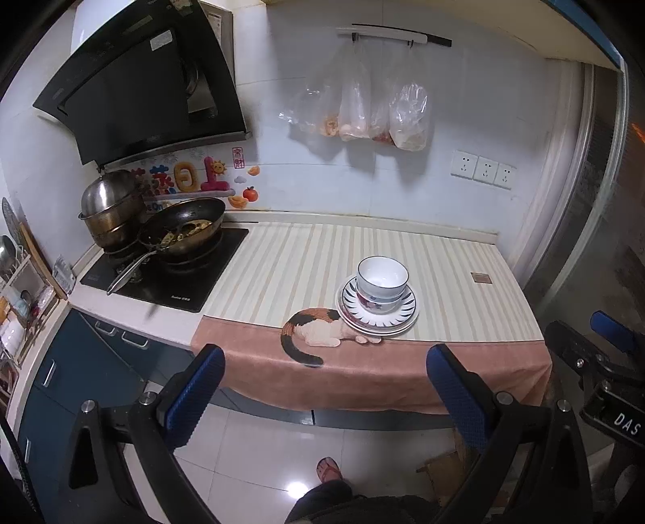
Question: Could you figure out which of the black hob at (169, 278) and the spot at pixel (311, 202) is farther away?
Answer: the spot at pixel (311, 202)

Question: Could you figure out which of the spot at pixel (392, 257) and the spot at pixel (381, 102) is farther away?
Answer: the spot at pixel (392, 257)

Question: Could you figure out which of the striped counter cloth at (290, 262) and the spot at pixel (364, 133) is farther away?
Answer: the striped counter cloth at (290, 262)

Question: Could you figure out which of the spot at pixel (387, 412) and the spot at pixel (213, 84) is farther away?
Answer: the spot at pixel (387, 412)

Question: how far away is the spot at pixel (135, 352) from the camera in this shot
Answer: 0.738 m

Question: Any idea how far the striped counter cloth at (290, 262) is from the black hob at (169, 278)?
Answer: 0.382 m

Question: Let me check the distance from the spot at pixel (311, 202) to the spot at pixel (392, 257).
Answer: 0.336 m

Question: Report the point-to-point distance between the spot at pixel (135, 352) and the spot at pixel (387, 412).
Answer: 0.976 m

